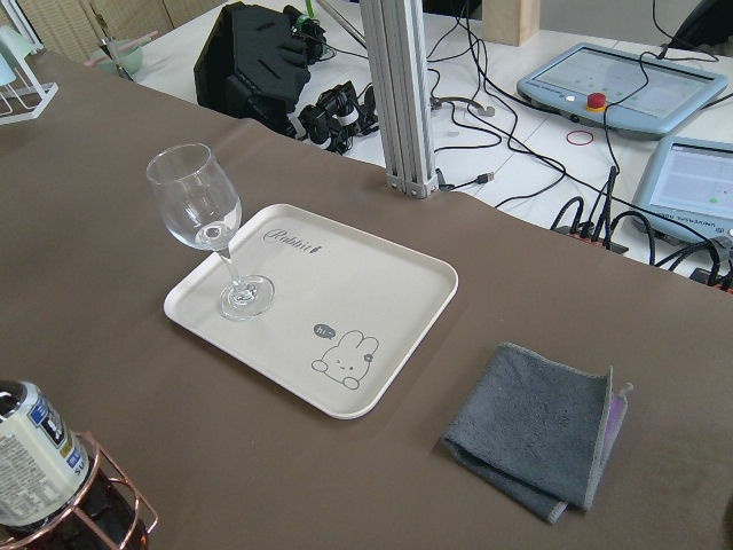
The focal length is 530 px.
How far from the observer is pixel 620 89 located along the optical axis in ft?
3.07

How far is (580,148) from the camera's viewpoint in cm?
89.2

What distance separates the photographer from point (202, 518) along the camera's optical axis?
465 millimetres

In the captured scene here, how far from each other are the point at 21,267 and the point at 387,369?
22.35 inches

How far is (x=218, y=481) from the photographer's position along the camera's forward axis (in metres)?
0.49

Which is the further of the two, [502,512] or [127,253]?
[127,253]

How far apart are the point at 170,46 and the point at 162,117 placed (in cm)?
64.5

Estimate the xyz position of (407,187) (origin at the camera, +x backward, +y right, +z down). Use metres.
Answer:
(-0.706, 0.052, -0.115)

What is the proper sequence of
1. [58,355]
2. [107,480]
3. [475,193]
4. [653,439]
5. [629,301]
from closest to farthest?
1. [107,480]
2. [653,439]
3. [629,301]
4. [58,355]
5. [475,193]

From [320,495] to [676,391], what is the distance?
1.084 ft

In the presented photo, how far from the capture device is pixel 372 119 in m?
1.01

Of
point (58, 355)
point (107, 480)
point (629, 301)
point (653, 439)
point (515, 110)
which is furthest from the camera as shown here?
point (515, 110)

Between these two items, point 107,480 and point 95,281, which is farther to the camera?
point 95,281

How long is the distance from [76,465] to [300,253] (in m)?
0.36

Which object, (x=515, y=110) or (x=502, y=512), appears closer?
(x=502, y=512)

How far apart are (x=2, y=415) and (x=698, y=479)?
50.7 cm

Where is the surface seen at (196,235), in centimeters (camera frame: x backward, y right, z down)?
(-52.2, -16.9, -3.7)

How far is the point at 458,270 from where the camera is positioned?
2.008ft

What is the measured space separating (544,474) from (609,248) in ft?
1.22

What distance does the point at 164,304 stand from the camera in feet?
2.09

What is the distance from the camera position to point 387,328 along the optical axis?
572mm

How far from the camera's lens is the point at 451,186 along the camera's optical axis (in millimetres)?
855

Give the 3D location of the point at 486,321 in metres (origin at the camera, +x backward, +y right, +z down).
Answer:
(-0.559, 0.125, 0.051)
